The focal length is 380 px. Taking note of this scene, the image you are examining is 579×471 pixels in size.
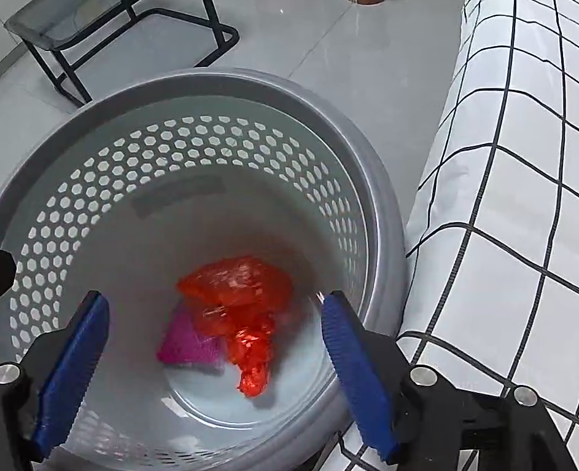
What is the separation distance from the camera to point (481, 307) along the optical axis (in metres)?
0.126

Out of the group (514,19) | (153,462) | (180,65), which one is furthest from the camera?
(180,65)

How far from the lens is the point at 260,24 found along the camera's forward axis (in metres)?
1.439

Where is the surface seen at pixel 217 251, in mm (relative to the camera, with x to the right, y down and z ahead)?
(-70, 16, 366)

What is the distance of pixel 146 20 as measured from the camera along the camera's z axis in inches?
62.05

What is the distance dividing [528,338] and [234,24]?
167.1cm

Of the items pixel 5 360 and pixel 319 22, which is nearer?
pixel 5 360

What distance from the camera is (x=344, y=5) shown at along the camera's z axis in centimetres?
145.5

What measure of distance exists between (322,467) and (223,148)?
0.236m

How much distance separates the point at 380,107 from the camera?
1160 millimetres

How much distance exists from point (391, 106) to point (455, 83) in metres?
1.006

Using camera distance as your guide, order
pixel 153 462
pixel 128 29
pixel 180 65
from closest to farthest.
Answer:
pixel 153 462 → pixel 180 65 → pixel 128 29

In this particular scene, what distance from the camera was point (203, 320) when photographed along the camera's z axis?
36.8 centimetres

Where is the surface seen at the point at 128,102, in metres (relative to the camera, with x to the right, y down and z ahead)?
(-0.115, -0.097, 0.245)

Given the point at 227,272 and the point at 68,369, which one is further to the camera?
the point at 227,272

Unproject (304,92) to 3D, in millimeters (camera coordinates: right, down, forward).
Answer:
(11, -83, 211)

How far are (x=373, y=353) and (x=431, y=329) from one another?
4.5 cm

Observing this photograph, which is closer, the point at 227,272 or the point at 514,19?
the point at 514,19

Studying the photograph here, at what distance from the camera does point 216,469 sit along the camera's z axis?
0.125m

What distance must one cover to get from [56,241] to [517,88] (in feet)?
1.110

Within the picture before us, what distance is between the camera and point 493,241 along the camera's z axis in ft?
0.448

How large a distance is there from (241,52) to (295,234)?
4.137 ft

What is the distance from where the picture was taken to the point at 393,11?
1410 mm
